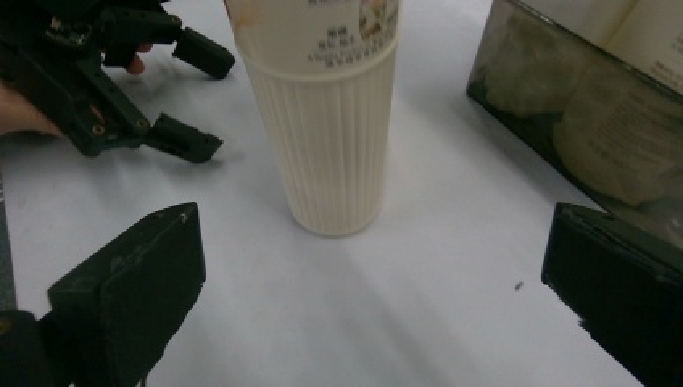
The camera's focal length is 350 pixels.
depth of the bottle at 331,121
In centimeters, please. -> 13.6 centimeters.
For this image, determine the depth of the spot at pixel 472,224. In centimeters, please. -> 20.2 centimeters.
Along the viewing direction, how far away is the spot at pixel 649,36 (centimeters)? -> 14.8 centimeters.
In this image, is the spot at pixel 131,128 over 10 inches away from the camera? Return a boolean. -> False
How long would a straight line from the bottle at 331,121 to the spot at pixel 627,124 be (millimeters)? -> 145 millimeters.
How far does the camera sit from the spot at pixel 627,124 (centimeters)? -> 16.7 centimeters.
